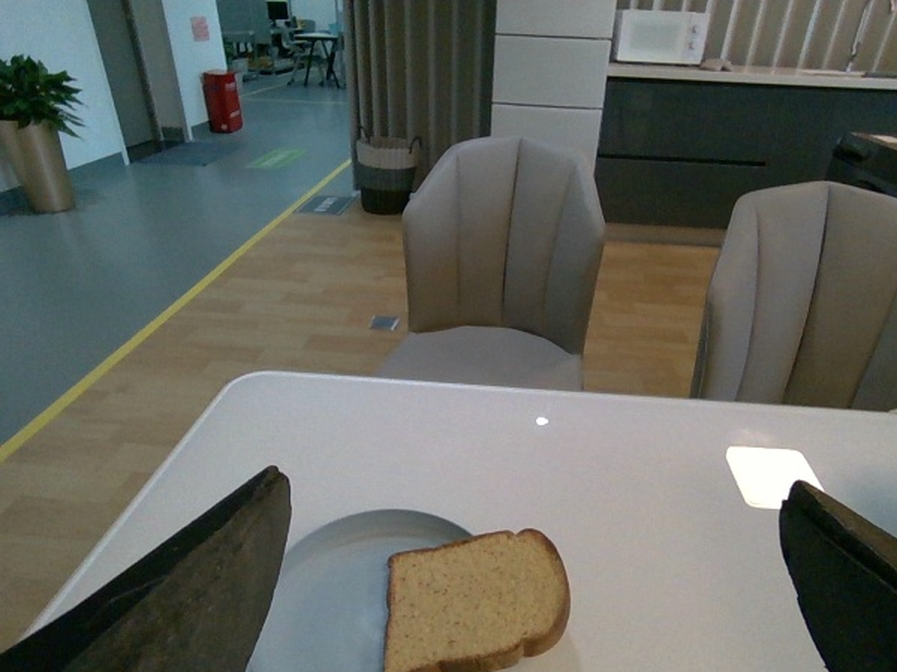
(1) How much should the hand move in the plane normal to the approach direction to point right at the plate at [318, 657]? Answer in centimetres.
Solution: 13.2 cm left / 35.3 cm down
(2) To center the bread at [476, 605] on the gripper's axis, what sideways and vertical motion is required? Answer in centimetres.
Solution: 0.9 cm left / 32.0 cm down
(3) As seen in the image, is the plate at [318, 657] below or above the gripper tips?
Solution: below
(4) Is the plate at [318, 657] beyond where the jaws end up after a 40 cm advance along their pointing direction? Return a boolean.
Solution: false
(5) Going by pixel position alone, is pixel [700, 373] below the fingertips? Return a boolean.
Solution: false
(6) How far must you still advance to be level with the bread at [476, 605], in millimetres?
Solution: around 228 mm
